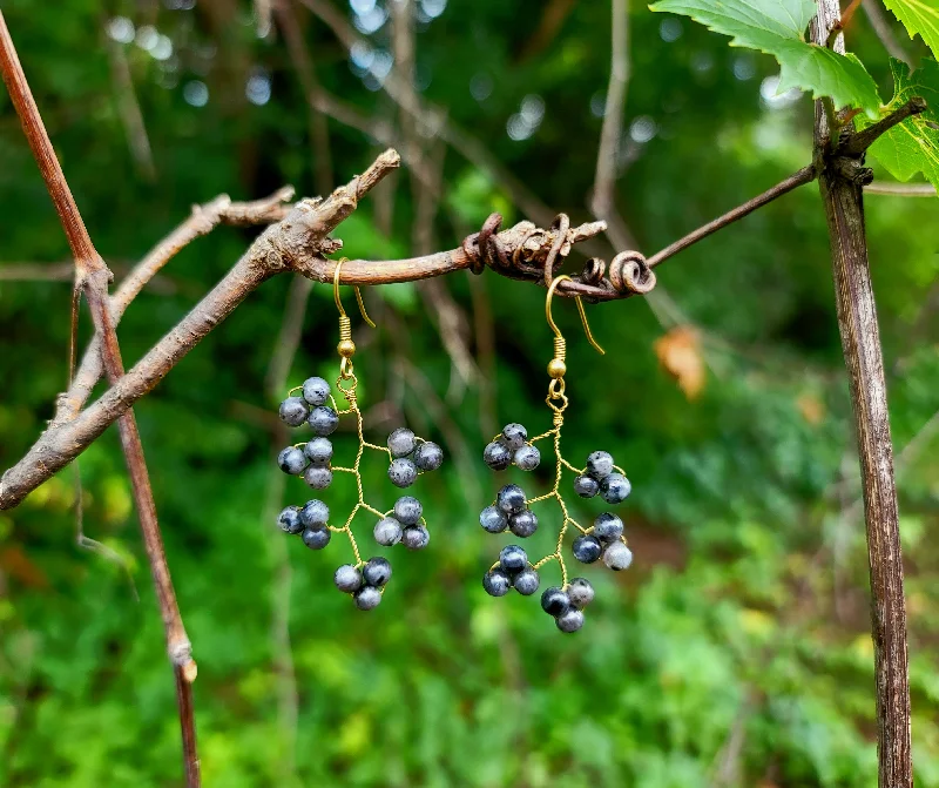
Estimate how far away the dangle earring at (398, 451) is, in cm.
15.1
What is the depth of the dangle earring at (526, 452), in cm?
15.2
